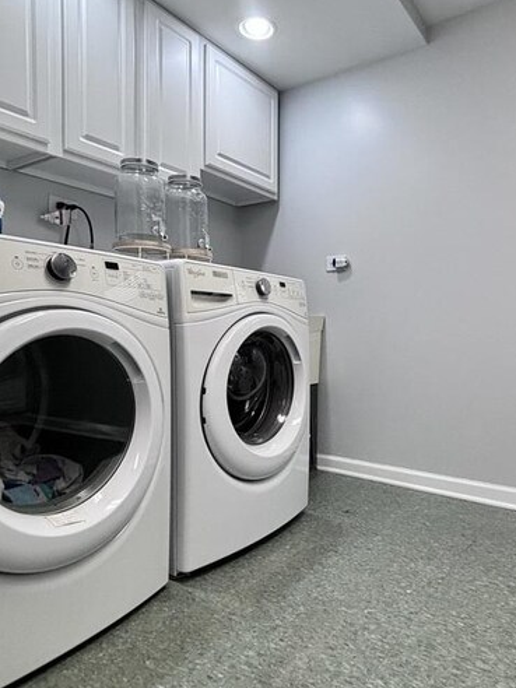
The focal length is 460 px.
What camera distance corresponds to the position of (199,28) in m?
2.01

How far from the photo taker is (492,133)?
1.83 m

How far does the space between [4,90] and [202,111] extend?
0.79 meters

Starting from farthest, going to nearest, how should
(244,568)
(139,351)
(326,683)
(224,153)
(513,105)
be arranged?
(224,153)
(513,105)
(244,568)
(139,351)
(326,683)

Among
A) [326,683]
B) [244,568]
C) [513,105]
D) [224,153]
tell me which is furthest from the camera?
[224,153]

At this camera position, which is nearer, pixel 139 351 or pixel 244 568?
pixel 139 351

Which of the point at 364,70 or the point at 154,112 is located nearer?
the point at 154,112

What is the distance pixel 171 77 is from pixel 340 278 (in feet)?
3.67

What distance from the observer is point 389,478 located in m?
2.10

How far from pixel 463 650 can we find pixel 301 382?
94 centimetres

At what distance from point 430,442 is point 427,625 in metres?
1.03

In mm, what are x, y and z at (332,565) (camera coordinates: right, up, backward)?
(238, -685, -1372)

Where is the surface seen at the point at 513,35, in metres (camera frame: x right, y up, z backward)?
(1.05, 1.25, -1.78)

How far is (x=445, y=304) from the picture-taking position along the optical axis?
6.43 feet

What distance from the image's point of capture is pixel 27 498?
42.3 inches

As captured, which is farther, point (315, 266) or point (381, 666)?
point (315, 266)

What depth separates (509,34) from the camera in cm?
179

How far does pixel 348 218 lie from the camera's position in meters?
2.24

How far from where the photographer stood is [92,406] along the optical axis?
1268mm

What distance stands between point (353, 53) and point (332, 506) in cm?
202

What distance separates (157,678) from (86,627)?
0.67 feet

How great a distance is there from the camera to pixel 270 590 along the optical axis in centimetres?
125

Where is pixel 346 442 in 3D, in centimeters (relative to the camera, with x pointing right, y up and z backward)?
(46, -50, -226)
